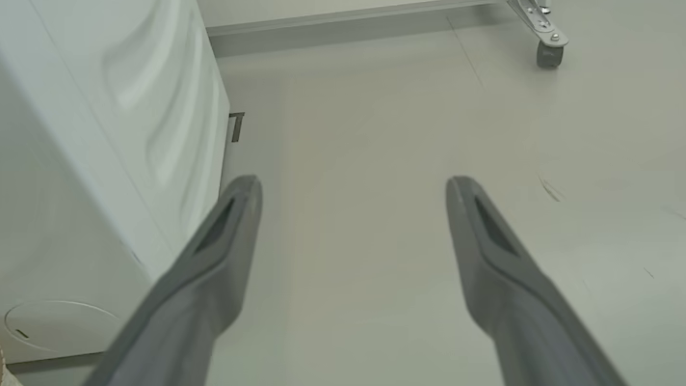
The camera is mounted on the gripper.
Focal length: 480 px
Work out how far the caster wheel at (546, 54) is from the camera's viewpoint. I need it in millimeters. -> 783 millimeters
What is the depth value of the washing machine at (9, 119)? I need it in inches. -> 10.9 inches
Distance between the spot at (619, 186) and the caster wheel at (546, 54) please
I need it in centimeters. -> 28.1 centimeters
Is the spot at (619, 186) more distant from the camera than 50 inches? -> no
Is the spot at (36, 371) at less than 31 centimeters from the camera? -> no
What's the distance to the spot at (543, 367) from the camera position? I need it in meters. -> 0.069 meters
